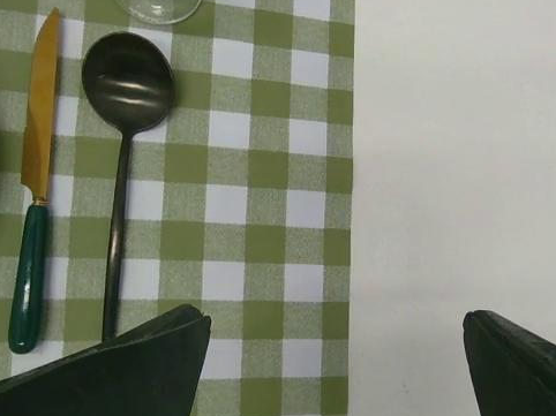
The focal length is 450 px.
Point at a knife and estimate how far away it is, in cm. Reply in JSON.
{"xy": [40, 104], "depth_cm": 25.7}
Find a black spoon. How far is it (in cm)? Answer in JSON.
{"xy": [126, 75], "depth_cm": 25.0}
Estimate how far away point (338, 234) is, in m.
0.298
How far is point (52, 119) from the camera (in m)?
0.257
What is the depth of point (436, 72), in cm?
32.4
